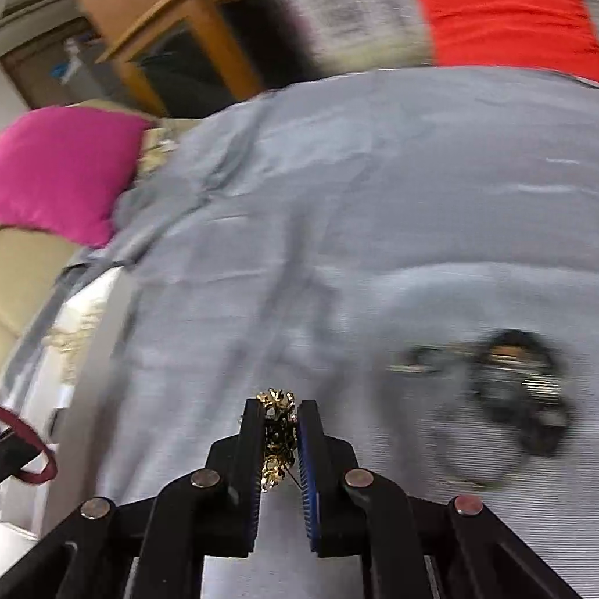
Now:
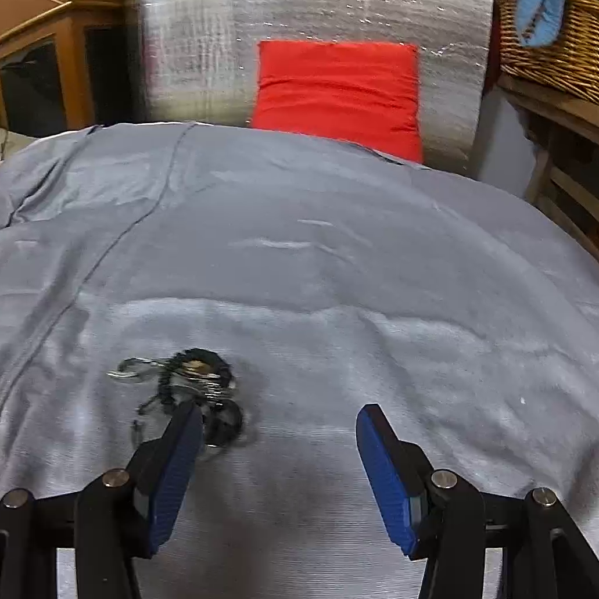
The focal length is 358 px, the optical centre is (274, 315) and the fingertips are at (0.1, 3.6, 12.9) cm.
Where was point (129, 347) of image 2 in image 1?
[405, 329]
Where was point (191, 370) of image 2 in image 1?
[504, 359]
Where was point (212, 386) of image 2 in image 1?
[535, 377]
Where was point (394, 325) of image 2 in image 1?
out of view
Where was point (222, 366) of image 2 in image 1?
[540, 350]
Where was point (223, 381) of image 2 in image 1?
[547, 370]
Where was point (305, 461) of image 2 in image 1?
out of view
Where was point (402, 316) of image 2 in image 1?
out of view
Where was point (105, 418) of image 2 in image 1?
[394, 429]
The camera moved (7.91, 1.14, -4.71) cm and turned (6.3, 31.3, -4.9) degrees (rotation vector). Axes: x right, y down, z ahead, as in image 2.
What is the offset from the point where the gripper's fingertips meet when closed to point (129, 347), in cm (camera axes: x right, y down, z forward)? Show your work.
In image 1: (405, 329)
Lens distortion: too large to triangulate
Estimated depth ≈ 29.3 cm
Right of the camera ≈ -12.6 cm
Down from the camera ≈ 2.8 cm
Offset = (right, down, depth) - fingertips = (-12.6, 2.8, 29.3) - (0.1, 3.6, 12.9) = (-12.7, -0.8, 16.4) cm
Would closing now pinch that exact spot? no
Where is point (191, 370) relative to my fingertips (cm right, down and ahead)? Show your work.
In image 1: (504, 359)
Lens distortion: too large to triangulate
Estimated depth ≈ 25.1 cm
Right of the camera ≈ -6.0 cm
Down from the camera ≈ 4.0 cm
Offset = (right, down, depth) - fingertips = (-6.0, 4.0, 25.1) - (0.1, 3.6, 12.9) = (-6.1, 0.4, 12.2) cm
Would closing now pinch that exact spot? no
